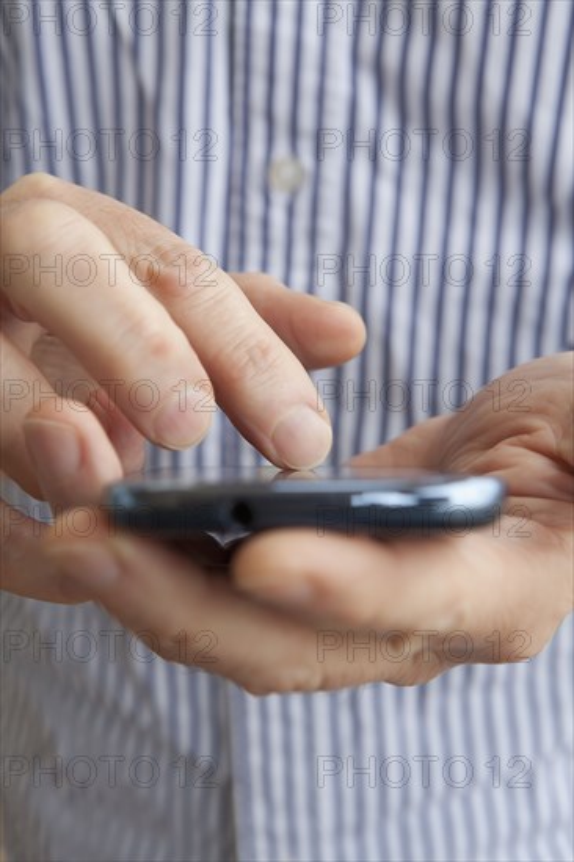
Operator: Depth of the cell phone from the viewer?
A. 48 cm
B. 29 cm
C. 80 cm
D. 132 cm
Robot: B
